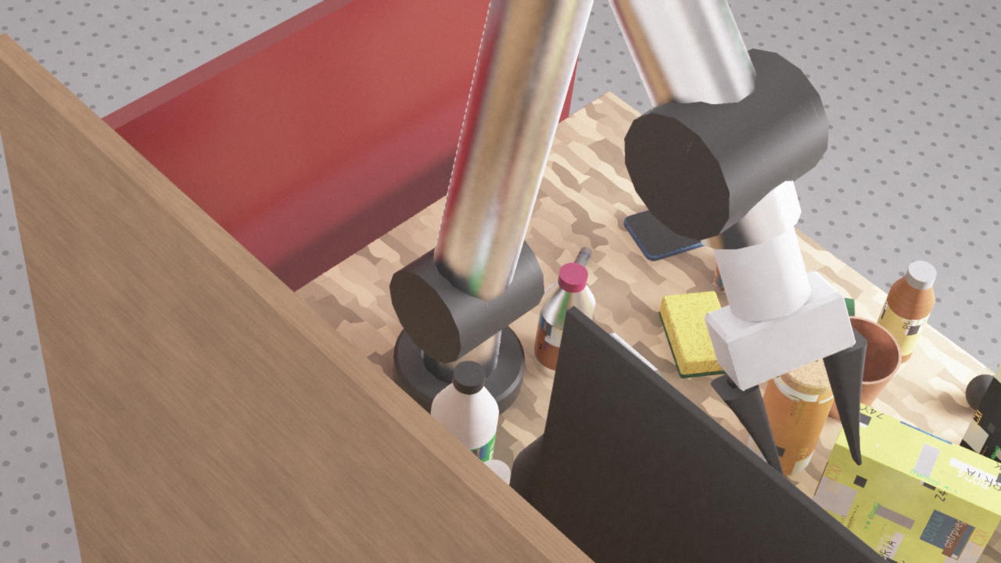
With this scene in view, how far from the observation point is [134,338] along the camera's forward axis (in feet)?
4.625

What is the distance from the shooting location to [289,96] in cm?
175.4

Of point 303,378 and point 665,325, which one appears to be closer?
point 303,378

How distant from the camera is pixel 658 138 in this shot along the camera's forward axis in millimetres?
1250

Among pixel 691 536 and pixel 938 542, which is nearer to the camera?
pixel 691 536

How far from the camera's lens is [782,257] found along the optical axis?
1.297 metres

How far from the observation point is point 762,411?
1.356 meters

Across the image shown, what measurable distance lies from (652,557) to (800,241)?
2.506 feet

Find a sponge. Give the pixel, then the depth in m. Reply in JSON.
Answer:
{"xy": [690, 332], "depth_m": 1.834}

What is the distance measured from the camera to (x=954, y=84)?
3.488 meters

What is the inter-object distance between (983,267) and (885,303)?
1.408 metres

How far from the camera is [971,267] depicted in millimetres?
3152

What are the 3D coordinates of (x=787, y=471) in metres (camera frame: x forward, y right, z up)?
(1.745, 0.297, -0.196)

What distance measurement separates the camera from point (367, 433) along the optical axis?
116.3 centimetres

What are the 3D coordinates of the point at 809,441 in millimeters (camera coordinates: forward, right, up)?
(1711, 313, -162)

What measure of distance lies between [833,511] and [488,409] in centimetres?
34.2

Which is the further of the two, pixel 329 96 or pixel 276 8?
pixel 276 8

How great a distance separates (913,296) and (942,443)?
28.6cm
